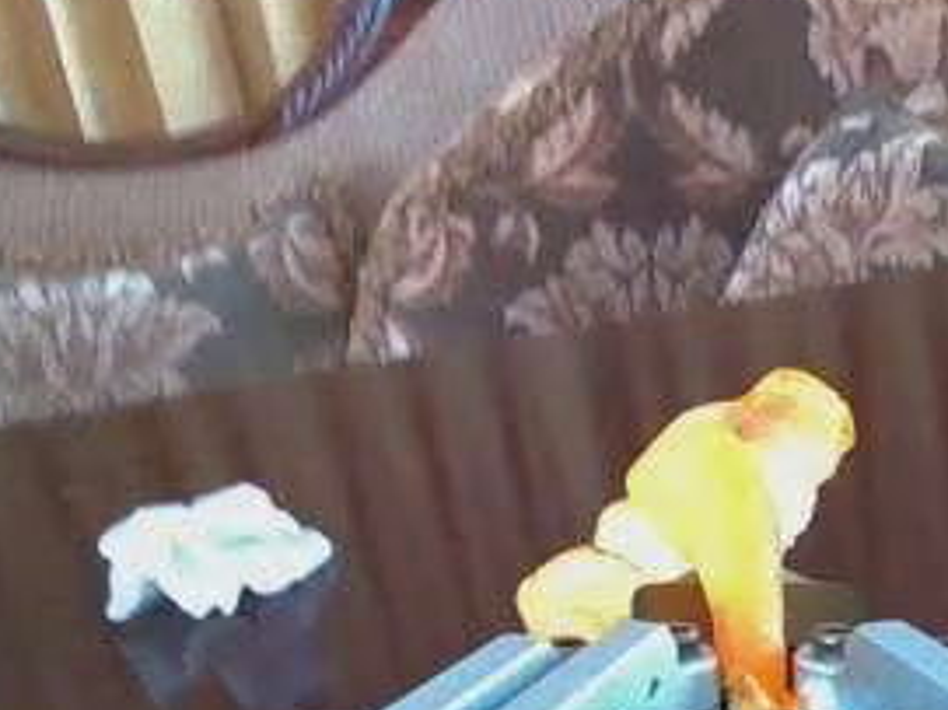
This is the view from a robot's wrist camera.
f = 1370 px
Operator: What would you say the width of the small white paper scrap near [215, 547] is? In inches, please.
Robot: 1.5 inches
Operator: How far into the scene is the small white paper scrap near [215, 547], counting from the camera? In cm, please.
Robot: 44.6 centimetres
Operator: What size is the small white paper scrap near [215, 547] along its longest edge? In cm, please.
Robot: 6.8 centimetres
